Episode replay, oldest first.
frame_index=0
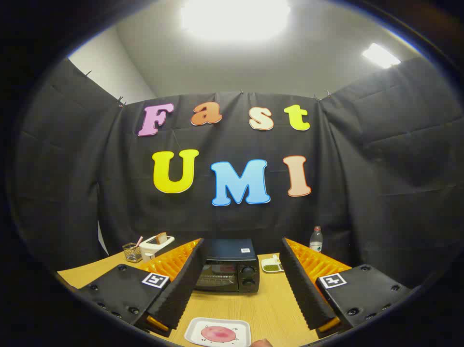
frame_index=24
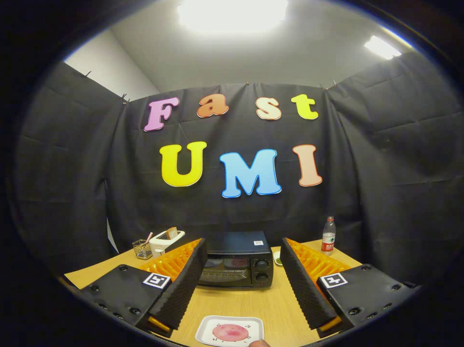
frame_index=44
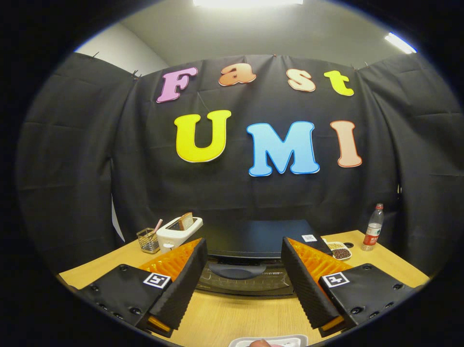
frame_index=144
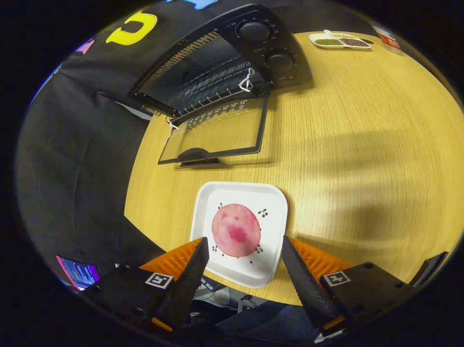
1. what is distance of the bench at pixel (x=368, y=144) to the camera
About 13.6 centimeters
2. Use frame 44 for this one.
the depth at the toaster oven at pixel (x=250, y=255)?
About 25.4 centimeters
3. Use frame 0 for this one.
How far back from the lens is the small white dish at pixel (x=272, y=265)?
About 59.2 centimeters
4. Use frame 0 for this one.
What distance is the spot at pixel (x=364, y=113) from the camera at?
About 69.7 centimeters
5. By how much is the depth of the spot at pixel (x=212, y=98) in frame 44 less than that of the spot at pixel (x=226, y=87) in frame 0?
104.8 centimeters
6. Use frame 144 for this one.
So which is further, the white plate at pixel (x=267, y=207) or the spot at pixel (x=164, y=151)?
The spot at pixel (x=164, y=151)
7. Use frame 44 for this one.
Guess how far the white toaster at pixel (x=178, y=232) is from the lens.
About 42.9 centimeters
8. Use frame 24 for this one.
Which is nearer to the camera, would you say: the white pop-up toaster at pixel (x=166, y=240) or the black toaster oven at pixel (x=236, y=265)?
The black toaster oven
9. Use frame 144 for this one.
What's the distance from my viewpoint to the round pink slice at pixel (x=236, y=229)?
About 20.6 centimeters
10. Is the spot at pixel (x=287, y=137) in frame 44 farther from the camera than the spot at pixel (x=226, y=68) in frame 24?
No
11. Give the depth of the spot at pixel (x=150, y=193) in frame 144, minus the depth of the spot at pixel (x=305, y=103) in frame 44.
-31.9 centimeters
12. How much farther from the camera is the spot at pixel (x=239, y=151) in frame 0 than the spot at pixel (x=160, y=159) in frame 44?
19.4 centimeters
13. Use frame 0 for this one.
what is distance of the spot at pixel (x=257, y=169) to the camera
About 99.5 centimeters
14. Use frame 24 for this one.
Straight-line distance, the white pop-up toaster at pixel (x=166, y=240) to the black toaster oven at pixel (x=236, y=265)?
About 35.1 centimeters
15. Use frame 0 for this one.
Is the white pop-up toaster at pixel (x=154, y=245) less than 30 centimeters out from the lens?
No
